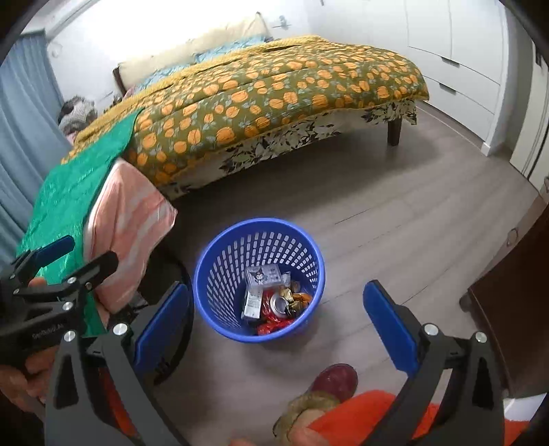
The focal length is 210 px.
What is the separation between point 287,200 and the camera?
0.811m

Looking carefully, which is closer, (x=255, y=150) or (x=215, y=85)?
(x=215, y=85)

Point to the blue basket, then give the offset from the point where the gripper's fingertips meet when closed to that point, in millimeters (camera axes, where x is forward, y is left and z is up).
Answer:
(205, 294), offset (265, 139, -100)

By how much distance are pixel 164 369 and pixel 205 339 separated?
7.63 inches

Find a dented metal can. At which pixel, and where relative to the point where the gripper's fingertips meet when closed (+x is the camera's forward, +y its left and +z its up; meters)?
(279, 303), offset (0.374, -0.011, -0.154)

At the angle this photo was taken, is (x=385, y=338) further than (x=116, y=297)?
No

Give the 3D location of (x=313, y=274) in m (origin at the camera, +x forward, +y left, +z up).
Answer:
(0.451, -0.085, -0.105)

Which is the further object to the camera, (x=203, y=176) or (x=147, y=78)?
(x=147, y=78)

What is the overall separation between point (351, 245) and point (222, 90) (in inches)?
24.95

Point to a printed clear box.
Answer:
[263, 276]

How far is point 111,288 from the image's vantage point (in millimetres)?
302

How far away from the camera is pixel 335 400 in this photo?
333 mm

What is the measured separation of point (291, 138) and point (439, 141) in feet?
3.142

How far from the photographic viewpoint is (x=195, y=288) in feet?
1.230

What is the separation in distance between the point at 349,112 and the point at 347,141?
0.321 metres

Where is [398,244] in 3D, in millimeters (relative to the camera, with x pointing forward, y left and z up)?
(615, -414, -59)

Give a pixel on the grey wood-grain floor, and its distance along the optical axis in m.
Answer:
(377,226), 0.672 m

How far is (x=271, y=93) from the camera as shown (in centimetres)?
52.1

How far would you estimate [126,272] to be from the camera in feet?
1.118

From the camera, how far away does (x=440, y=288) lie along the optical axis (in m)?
0.490

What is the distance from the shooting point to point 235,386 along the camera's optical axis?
46.6 centimetres

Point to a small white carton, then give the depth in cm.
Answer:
(253,302), 50.8 cm
